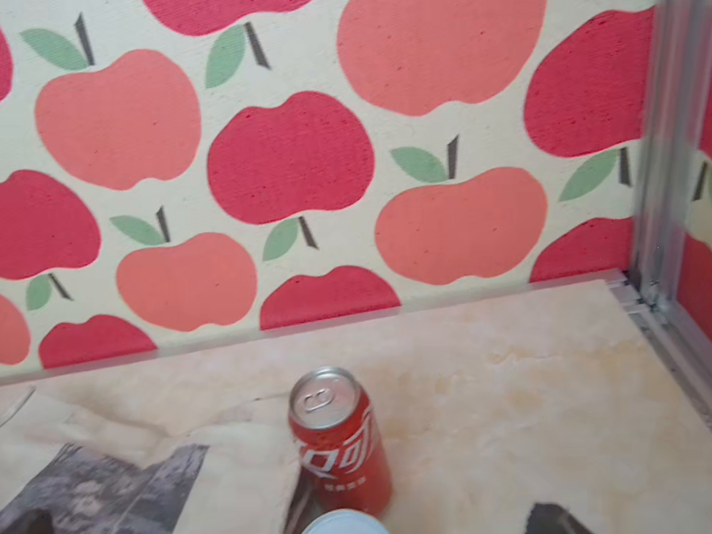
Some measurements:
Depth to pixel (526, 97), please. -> Somewhere near 53.1 cm.
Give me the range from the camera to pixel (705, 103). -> Close to 51.5 cm.
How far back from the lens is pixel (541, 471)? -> Estimated at 42.6 cm.
